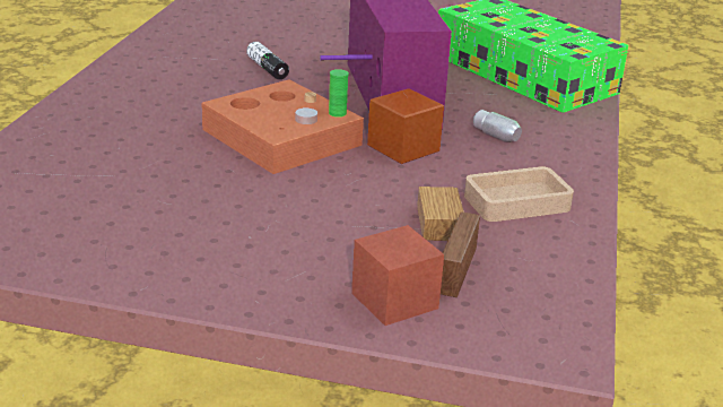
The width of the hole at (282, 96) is 2.4 cm.
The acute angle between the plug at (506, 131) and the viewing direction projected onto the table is 47°.
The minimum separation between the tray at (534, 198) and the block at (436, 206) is 1.5 cm.
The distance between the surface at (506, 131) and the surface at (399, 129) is 10.8 cm.
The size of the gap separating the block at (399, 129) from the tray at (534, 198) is 6.8 cm.
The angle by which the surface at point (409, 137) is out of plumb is 0°.
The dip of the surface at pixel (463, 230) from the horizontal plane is 0°.
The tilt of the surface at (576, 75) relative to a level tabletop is 90°.
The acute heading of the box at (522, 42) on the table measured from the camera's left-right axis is 51°.
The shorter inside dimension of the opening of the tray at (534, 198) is 4.0 cm.
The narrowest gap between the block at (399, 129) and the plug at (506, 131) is 5.4 cm.
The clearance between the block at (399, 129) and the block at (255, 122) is 0.5 cm.
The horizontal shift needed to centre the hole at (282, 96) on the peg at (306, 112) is 5.5 cm.
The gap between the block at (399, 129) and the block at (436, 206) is 7.3 cm.
